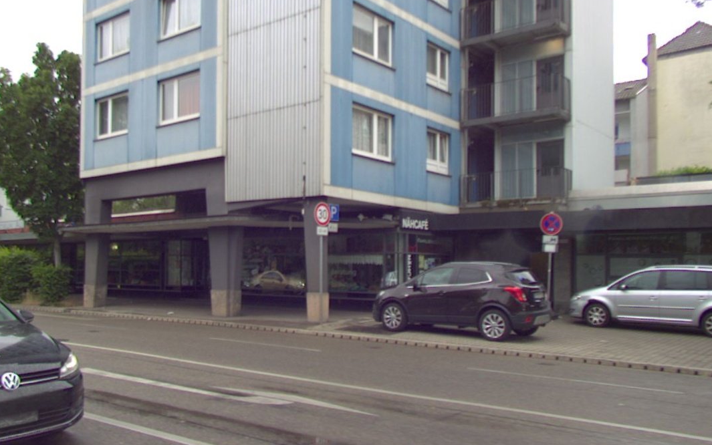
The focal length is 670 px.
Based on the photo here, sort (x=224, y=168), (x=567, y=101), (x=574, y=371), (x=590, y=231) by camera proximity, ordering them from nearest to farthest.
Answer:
1. (x=574, y=371)
2. (x=224, y=168)
3. (x=590, y=231)
4. (x=567, y=101)

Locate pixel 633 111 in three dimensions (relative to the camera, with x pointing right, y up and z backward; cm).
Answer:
(1751, 684, -4495)

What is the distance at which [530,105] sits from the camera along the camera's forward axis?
23610 mm

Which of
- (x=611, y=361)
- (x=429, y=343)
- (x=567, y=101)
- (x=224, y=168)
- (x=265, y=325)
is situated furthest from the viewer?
(x=567, y=101)

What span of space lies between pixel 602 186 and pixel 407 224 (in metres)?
8.47

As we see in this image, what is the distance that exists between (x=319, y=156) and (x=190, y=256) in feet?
38.8

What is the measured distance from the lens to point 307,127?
696 inches

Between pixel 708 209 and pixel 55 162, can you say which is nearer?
pixel 708 209

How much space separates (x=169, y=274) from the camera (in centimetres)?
2698

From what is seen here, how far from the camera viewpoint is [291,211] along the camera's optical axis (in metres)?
21.9

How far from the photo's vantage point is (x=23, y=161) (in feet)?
83.2

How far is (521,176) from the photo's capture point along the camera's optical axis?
2359cm

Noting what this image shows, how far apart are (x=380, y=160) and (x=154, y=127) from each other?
294 inches

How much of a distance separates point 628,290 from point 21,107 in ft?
72.2

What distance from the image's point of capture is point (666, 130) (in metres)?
47.0

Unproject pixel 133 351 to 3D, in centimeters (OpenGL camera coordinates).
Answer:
(-379, -214, -1098)

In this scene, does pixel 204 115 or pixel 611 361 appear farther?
pixel 204 115

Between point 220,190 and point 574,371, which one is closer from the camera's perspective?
point 574,371

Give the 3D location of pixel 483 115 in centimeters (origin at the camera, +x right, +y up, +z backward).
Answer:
(468, 386, -2574)

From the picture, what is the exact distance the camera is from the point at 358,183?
61.1 ft

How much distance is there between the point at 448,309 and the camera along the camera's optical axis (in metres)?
15.2

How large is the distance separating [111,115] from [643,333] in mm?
17898

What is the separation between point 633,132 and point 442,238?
26.3 metres
